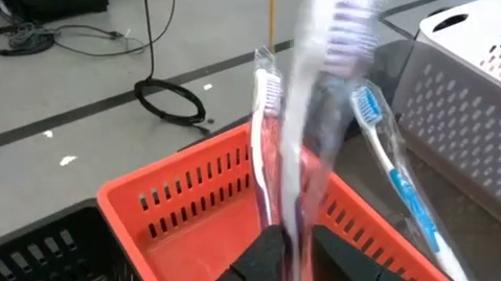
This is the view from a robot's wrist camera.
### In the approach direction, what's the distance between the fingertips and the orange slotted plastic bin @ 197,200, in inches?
approximately 3.7 in

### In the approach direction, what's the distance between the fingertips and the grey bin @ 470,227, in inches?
approximately 5.1 in

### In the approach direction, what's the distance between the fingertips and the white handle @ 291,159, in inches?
approximately 0.3 in

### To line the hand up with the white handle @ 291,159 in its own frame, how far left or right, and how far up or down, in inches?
left by 0.1 in / up by 1.0 in

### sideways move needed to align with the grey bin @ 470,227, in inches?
right by 5.7 in

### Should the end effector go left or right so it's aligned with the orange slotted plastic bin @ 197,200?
left

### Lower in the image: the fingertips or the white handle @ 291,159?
the fingertips

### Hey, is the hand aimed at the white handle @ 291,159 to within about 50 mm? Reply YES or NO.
YES

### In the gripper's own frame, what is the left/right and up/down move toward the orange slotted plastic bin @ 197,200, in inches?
left by 2.0 in / down by 1.1 in

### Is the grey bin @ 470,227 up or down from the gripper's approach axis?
down

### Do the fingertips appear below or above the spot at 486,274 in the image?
above

